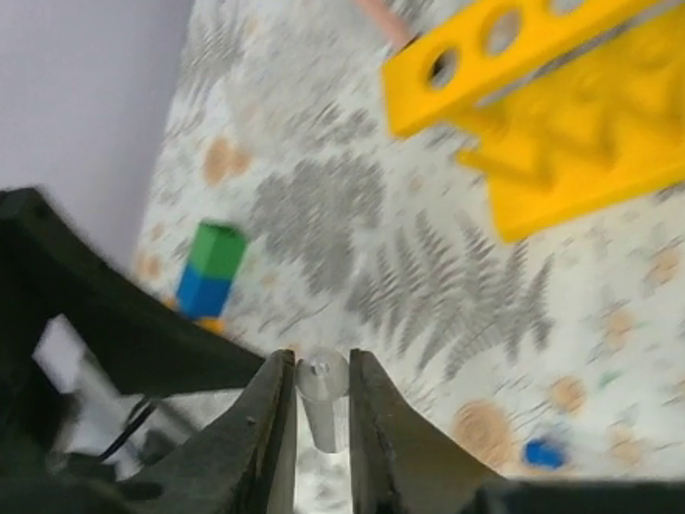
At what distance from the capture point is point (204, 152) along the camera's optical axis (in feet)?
2.062

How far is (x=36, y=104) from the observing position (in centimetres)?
68.6

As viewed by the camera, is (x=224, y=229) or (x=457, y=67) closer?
(x=457, y=67)

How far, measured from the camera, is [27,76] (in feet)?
2.213

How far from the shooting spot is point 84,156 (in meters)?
0.729

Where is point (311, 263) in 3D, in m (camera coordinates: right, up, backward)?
(-0.023, -0.005, -0.491)

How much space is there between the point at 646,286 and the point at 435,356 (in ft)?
0.420

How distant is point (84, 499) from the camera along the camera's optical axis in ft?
0.108

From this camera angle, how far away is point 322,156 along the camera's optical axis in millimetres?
498

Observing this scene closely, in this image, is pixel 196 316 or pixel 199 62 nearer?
pixel 196 316

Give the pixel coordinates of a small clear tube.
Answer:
(328, 404)

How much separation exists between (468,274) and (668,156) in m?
0.125

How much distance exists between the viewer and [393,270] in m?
0.430

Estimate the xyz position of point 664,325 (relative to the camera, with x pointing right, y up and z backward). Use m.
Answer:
(0.144, -0.031, -0.302)

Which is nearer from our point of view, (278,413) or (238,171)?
(278,413)

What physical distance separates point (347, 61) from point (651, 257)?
26.9 centimetres

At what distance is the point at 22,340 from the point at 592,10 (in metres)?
0.237

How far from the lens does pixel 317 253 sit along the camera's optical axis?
1.597 feet
